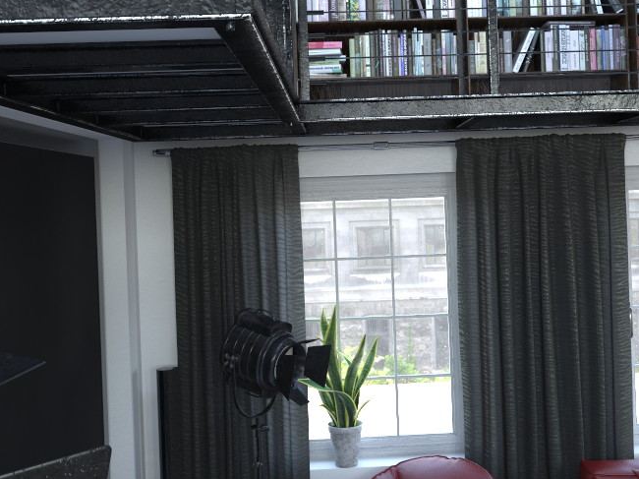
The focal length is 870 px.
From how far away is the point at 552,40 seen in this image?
4.49 m

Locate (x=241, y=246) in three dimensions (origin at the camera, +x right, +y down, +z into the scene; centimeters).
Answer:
(-42, 4, 475)

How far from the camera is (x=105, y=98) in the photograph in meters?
3.35

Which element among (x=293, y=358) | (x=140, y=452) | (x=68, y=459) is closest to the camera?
(x=68, y=459)

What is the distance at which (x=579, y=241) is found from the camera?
15.4 feet

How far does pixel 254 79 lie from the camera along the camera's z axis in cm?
245

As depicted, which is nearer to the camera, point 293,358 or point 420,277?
point 293,358

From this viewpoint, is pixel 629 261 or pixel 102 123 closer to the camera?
pixel 102 123

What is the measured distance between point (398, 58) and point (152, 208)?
1566 millimetres

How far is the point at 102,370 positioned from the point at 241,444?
2.74ft

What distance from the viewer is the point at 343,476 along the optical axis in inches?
190

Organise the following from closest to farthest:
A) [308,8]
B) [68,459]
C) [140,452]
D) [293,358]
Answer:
[68,459]
[293,358]
[308,8]
[140,452]

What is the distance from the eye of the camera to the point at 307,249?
4.97 metres

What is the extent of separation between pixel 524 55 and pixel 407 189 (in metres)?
0.99

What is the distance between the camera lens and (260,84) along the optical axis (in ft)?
8.39

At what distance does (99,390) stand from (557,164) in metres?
2.66

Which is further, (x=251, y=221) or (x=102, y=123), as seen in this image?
(x=251, y=221)

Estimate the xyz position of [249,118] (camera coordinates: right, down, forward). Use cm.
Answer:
(-31, -54, 388)

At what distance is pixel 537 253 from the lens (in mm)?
4718

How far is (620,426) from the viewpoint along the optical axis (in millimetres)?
4713

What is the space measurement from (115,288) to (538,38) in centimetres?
258

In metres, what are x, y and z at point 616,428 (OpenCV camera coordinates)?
(1.62, 1.03, 4.71)

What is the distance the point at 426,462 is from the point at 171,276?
1691 millimetres
